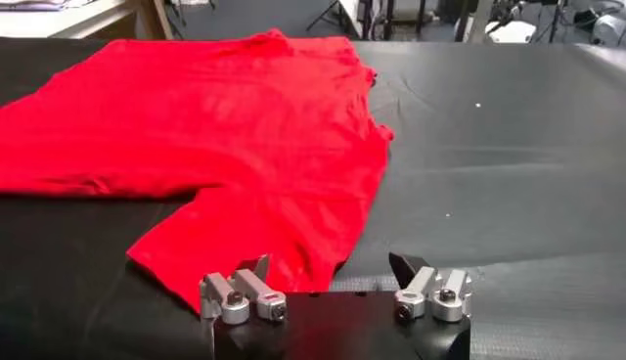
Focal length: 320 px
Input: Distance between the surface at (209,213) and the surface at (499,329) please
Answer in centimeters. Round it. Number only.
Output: 23
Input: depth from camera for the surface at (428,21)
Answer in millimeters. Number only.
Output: 3288
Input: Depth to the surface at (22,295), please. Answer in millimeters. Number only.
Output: 239
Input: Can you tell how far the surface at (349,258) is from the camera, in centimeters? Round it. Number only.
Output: 26
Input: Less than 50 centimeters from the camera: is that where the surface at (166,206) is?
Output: Yes.
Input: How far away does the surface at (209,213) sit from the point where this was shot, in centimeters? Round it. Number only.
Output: 27
